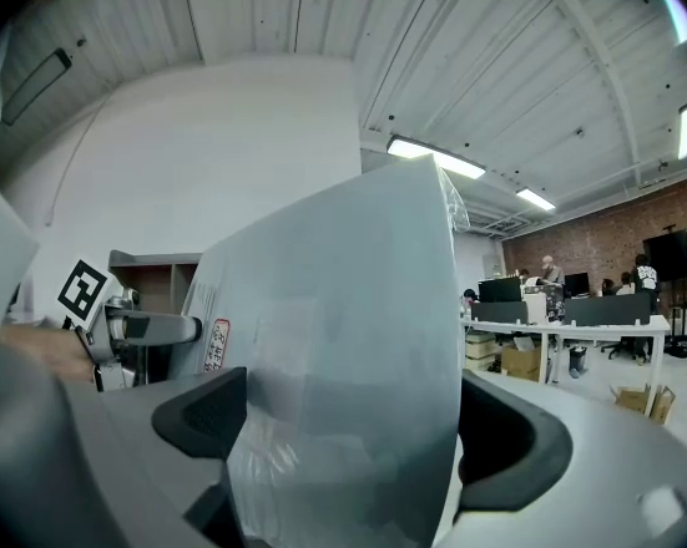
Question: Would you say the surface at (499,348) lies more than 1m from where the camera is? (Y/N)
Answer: Y

